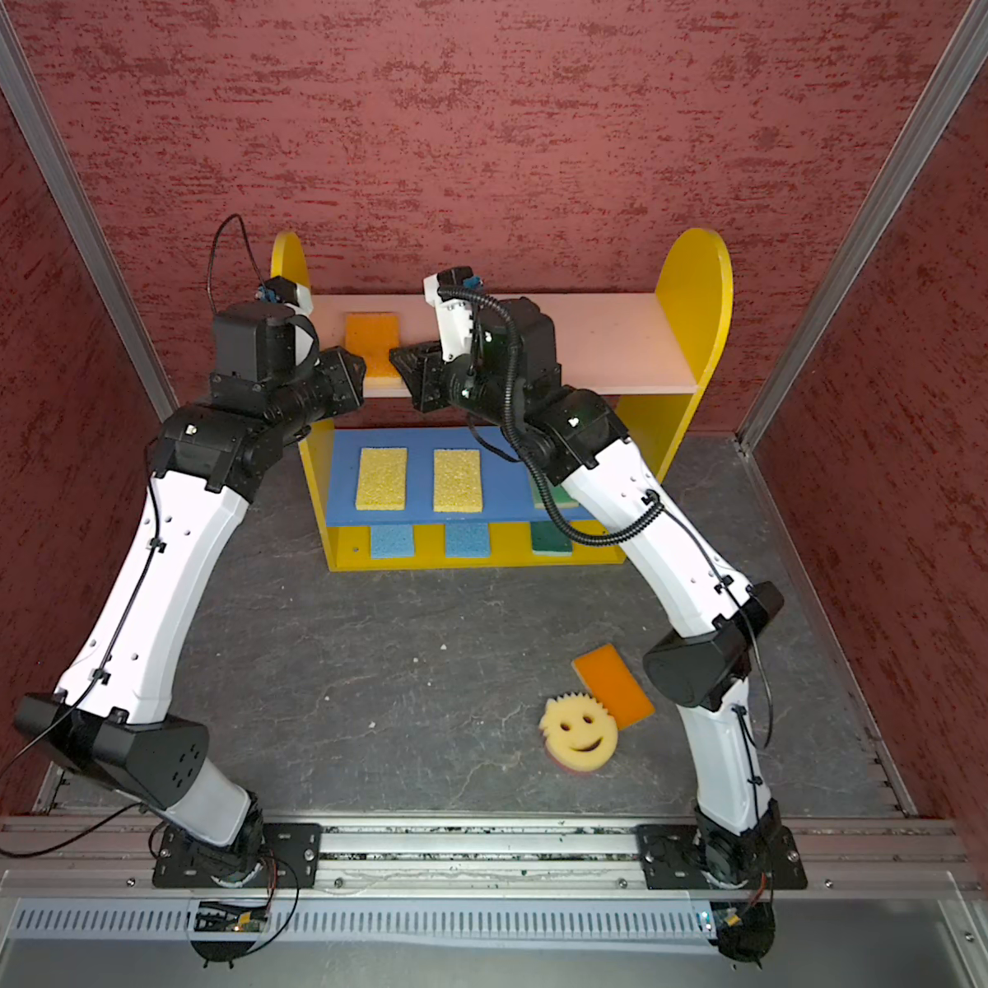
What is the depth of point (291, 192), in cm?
88.5
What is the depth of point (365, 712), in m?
0.876
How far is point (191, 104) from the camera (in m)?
0.802
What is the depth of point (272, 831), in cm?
76.5
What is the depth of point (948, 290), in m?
0.797
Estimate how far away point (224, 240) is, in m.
0.941
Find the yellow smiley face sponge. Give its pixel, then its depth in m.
(576, 731), 0.826 m
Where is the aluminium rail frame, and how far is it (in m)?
(886, 903), 0.767 m
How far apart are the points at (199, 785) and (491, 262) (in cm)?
83.1
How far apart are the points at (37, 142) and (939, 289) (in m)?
1.249
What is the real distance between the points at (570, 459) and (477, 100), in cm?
55.8
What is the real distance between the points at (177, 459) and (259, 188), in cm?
59.8
